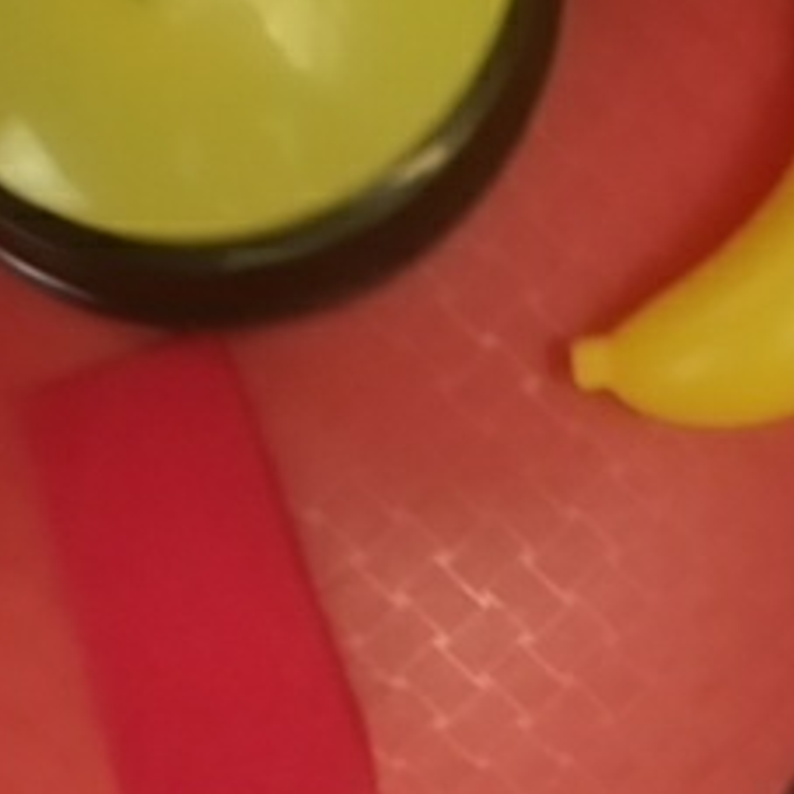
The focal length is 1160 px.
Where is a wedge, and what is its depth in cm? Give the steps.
Location: (201, 599)
Edges: (77, 635), (305, 568)
Apparent span = √((305 − 77)² + (635 − 568)²) = 238 px
Actual span ≈ 3.1 cm
Distance from the camera = focal length × actual span / apparent span = 1160 × 3.1 / 238 = 15.1 cm
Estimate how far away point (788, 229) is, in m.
0.144
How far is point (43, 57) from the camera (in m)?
0.119
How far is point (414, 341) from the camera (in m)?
0.158
